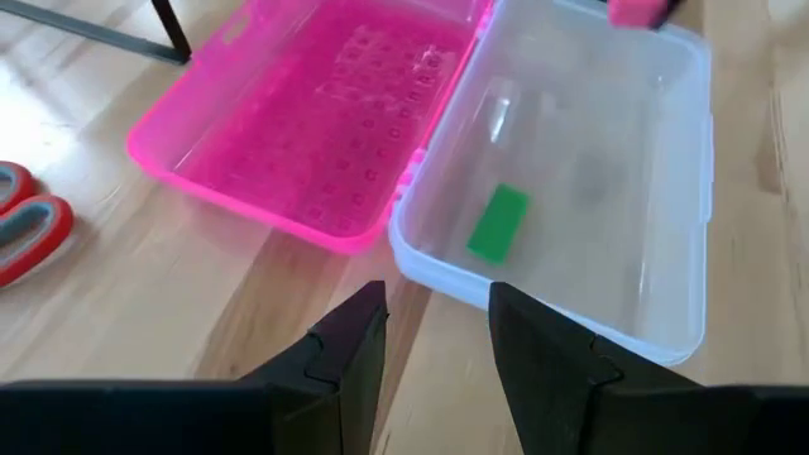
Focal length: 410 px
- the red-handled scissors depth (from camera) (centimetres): 19.8
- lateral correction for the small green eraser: right
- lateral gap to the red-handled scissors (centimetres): left by 19.3
